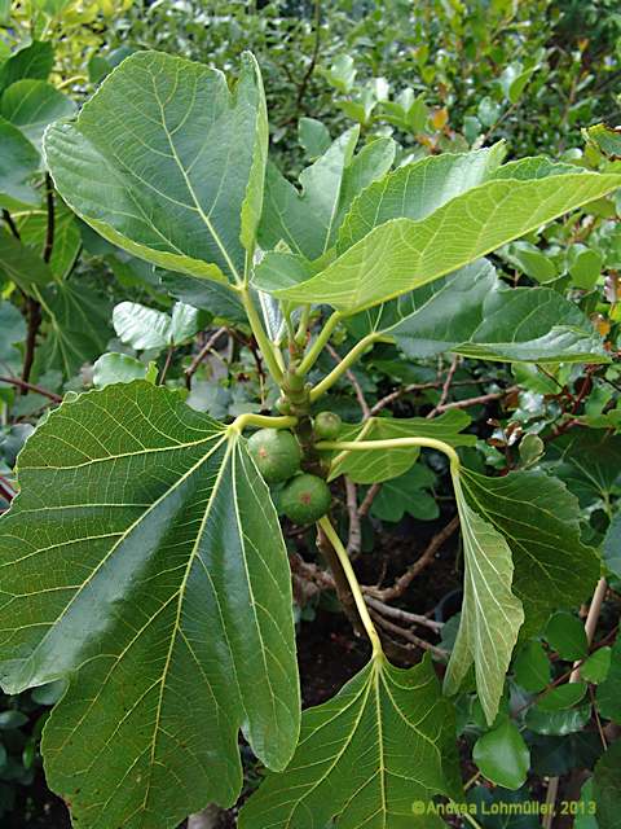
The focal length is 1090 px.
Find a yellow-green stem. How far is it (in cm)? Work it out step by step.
Position in the image: (352, 584)
Opposite edges: (325, 516), (382, 656)
Apparent size = √((382 − 325)² + (656 − 516)²) = 151 px
Actual size ≈ 8.8 cm
Distance from the camera = focal length × actual size ÷ apparent size = 1090 × 8.8 ÷ 151 = 63.5 cm
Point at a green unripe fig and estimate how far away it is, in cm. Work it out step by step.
Position in the image: (274, 454)
Opposite edges: (259, 430), (290, 477)
Apparent size = √((290 − 259)² + (477 − 430)²) = 56 px
Actual size ≈ 3.0 cm
Distance from the camera = focal length × actual size ÷ apparent size = 1090 × 3.0 ÷ 56 = 58.4 cm
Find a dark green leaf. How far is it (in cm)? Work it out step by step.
Position in the image: (483, 608)
Opposite edges: (472, 473), (488, 722)
Apparent size = √((488 − 472)² + (722 − 473)²) = 250 px
Actual size ≈ 12.6 cm
Distance from the camera = focal length × actual size ÷ apparent size = 1090 × 12.6 ÷ 250 = 54.9 cm
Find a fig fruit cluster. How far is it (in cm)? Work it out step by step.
Position in the image: (289, 472)
Opposite edges: (285, 429), (307, 522)
Apparent size = √((307 − 285)² + (522 − 429)²) = 96 px
Actual size ≈ 5.2 cm
Distance from the camera = focal length × actual size ÷ apparent size = 1090 × 5.2 ÷ 96 = 59.0 cm
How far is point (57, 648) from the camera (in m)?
0.541
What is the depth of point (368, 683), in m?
0.626
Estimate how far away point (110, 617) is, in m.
0.552
